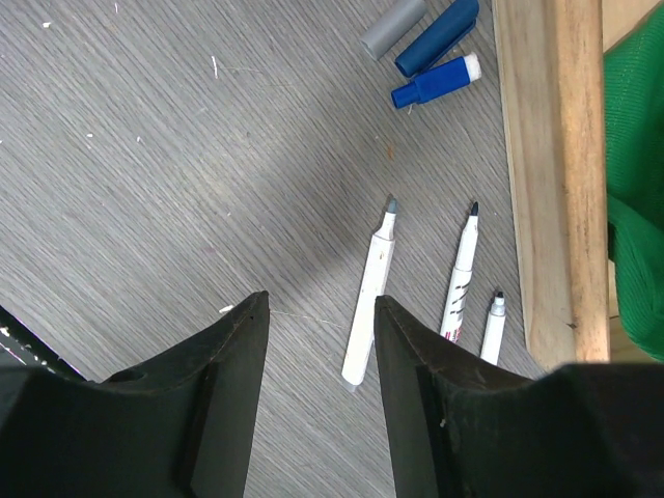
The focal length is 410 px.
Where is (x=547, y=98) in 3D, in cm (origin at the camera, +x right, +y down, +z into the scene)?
(8.6, -6.1, 15.8)

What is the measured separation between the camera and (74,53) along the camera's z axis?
0.614 feet

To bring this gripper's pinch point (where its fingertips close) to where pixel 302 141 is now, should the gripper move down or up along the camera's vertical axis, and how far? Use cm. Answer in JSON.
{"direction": "up", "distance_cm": 7.3}

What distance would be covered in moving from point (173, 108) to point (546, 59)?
0.163 meters

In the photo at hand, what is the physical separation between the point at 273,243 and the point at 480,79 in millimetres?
131

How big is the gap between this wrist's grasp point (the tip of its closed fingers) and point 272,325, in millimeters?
90

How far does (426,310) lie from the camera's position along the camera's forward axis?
23.1 cm

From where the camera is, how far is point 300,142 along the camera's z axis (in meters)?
0.202

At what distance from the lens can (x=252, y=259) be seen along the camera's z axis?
0.722 feet

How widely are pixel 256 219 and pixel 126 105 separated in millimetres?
83

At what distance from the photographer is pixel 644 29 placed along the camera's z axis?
17.5cm

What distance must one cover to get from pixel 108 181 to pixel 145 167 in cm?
2.1

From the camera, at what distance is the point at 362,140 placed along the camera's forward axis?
203 mm

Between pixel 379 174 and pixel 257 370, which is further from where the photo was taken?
pixel 379 174

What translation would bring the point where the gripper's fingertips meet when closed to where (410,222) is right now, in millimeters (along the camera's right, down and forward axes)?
(47, -34, 66)

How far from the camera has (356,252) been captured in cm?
22.0

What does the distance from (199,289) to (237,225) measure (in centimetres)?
4.3

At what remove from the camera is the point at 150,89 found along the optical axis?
0.633 ft

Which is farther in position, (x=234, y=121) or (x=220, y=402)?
(x=234, y=121)

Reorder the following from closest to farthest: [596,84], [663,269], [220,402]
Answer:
[220,402] → [596,84] → [663,269]

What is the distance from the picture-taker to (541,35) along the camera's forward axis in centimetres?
15.3

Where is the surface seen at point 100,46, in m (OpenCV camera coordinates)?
(-0.105, -0.096, 0.186)

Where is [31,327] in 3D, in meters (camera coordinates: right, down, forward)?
(-0.167, 0.042, 0.228)

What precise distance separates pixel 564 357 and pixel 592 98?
116 mm

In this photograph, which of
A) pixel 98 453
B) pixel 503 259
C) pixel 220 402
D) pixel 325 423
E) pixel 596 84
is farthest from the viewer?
pixel 325 423

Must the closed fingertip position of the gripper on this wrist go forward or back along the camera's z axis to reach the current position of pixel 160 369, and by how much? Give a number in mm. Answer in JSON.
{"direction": "back", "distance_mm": 71}

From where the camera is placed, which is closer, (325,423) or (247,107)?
(247,107)
